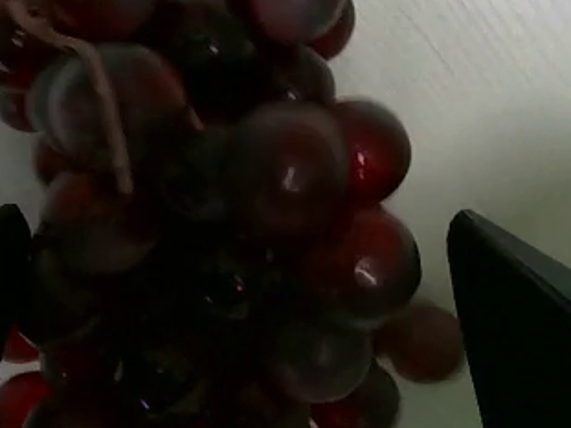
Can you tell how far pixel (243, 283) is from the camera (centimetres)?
12.3 cm
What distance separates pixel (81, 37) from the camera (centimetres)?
11.4 cm
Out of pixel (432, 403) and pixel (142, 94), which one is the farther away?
Pixel (432, 403)
